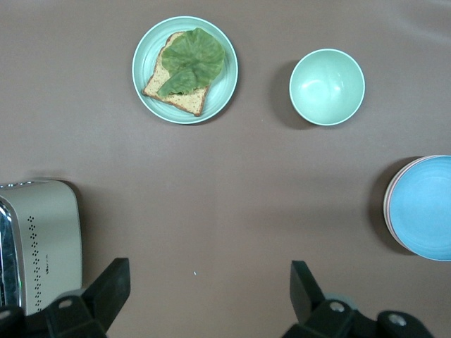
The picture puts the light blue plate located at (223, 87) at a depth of 52.6 cm.
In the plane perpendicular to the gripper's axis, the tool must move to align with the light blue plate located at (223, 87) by 0.1 cm right and 19.2 cm up.
